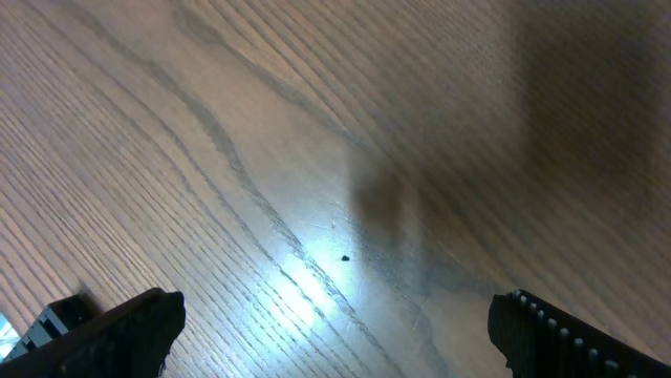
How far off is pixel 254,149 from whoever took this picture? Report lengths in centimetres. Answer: 20.7 centimetres
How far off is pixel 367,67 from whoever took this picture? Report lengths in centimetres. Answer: 19.4 centimetres
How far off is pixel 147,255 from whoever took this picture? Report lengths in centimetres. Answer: 22.2 centimetres
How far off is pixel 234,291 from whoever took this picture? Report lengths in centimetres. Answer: 20.9 centimetres
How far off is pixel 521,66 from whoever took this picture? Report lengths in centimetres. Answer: 17.7 centimetres
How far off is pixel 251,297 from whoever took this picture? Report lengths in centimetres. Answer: 20.7 centimetres
